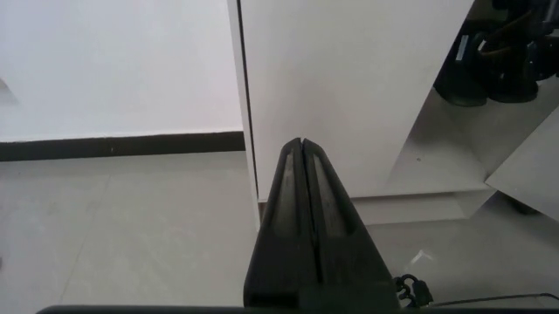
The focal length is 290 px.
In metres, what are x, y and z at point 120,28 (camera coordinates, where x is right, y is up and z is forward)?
(-0.289, 0.244, 0.516)

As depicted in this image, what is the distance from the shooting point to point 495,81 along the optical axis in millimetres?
367

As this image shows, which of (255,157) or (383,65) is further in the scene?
(255,157)

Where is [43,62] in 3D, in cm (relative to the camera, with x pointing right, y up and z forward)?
(-46.0, 19.4, 55.2)

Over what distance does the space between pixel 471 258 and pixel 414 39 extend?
1.747 ft

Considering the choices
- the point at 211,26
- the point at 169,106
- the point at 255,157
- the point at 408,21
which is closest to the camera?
the point at 408,21

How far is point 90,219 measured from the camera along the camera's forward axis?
0.636 meters

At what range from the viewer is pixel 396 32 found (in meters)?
0.293

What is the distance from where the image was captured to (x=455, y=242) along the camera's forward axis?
62.7cm

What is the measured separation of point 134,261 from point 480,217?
0.783m

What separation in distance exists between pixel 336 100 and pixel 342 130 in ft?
0.181

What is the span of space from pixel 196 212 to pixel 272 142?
0.338m

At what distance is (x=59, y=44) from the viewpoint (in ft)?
1.738

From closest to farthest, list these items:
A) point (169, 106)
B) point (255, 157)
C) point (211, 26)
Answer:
point (255, 157) < point (211, 26) < point (169, 106)

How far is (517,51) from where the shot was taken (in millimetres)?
333

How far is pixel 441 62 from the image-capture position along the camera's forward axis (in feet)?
1.054

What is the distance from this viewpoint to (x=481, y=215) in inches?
26.14

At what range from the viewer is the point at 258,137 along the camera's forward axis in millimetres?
392

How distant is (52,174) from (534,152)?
101.1cm

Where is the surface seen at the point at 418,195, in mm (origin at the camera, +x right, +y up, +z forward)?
(336, -83, 672)

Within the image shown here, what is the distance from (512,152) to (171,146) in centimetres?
72.1

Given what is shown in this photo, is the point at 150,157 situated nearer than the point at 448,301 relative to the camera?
No

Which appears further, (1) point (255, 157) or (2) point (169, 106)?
(2) point (169, 106)
